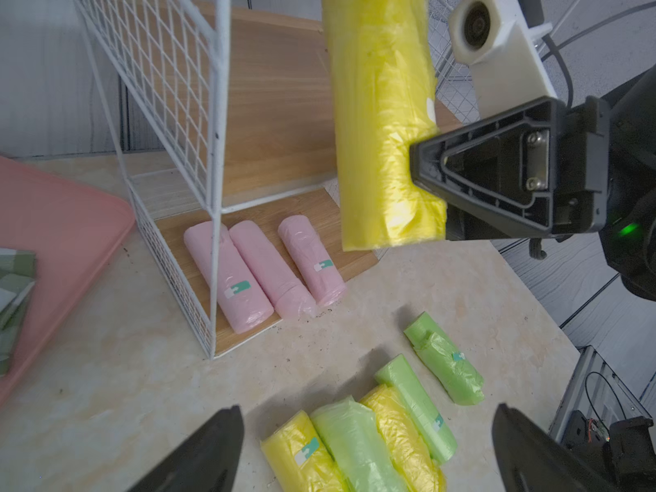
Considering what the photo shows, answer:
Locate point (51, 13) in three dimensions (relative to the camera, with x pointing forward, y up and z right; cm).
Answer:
(33.6, 22.3, -28.1)

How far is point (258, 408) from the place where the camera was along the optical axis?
31.6cm

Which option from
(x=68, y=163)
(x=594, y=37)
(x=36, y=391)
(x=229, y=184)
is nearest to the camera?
(x=229, y=184)

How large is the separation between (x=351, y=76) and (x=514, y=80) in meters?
0.106

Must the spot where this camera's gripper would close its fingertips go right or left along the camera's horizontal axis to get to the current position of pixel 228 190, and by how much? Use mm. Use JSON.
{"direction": "left", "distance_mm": 63}

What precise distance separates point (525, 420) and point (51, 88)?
1.742 ft

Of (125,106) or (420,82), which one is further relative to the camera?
(125,106)

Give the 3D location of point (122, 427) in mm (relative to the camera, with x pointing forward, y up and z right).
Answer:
(276, -161, -191)

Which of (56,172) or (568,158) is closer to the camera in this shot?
(568,158)

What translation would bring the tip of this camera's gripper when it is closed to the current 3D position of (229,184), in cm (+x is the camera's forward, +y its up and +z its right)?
(6.7, 8.6, -6.4)

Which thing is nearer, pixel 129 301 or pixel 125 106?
pixel 129 301

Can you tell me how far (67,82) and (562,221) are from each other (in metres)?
0.521

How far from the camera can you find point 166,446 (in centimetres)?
27.7

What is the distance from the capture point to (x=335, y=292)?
37.3cm

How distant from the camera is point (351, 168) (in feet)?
0.412

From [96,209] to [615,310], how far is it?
956 millimetres

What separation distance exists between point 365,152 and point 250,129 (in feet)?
0.324

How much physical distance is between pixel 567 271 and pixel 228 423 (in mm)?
791

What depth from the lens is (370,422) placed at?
0.962 ft

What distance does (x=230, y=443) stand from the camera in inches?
3.35

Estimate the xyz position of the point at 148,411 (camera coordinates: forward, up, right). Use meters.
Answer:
(0.287, -0.154, -0.176)

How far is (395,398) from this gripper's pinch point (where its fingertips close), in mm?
270

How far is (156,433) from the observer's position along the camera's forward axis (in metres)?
0.280

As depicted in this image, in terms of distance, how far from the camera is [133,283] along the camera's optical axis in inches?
13.78

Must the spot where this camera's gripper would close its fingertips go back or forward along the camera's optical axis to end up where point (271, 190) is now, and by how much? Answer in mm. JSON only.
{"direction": "forward", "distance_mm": 80}

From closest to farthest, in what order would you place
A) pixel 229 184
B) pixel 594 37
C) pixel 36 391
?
pixel 229 184 → pixel 36 391 → pixel 594 37

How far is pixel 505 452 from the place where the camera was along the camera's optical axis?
0.076 metres
